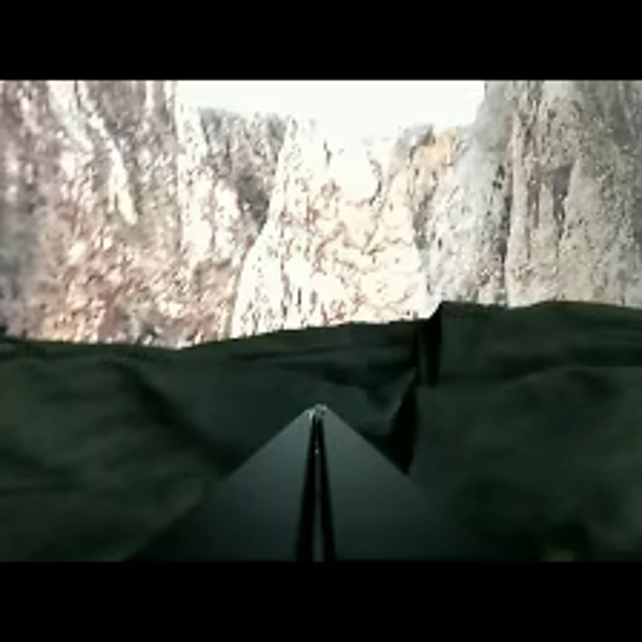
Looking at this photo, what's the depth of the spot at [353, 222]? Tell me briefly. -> The camera is separated from the spot at [353, 222] by 0.365 m.
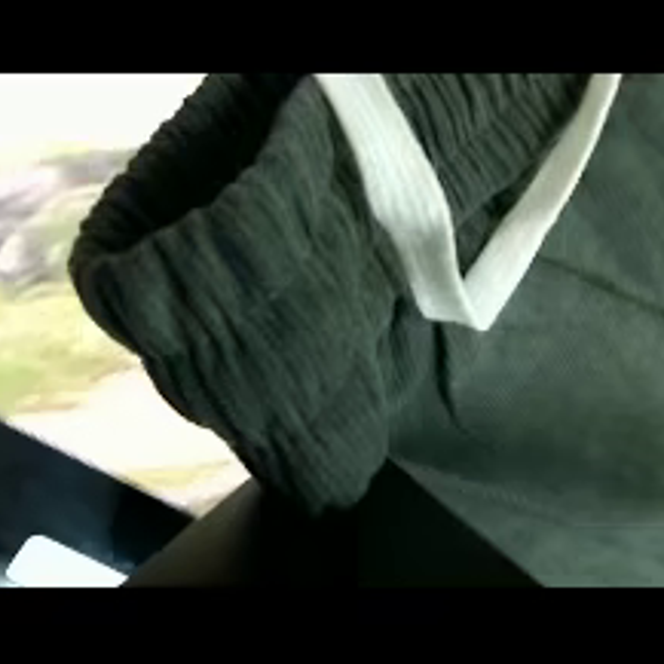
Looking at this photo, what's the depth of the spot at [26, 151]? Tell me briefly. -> The camera is separated from the spot at [26, 151] by 0.193 m.
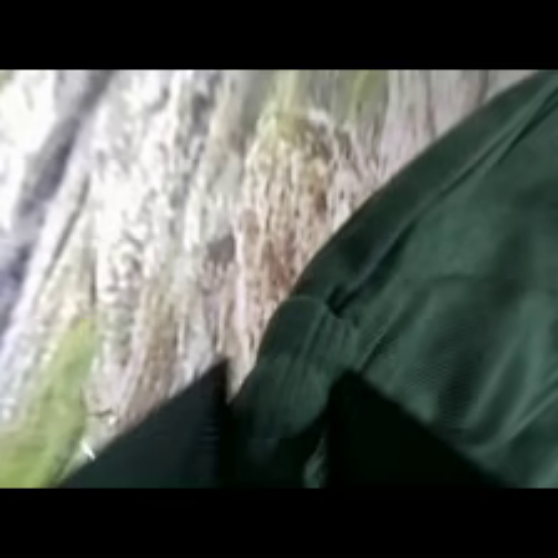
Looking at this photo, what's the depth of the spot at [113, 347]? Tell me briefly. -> The camera is separated from the spot at [113, 347] by 0.148 m.
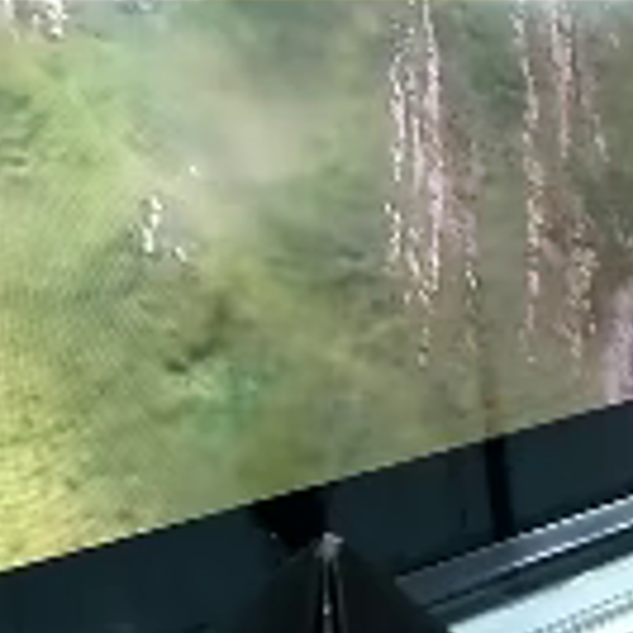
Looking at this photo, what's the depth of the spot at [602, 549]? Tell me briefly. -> The camera is separated from the spot at [602, 549] by 0.475 m.
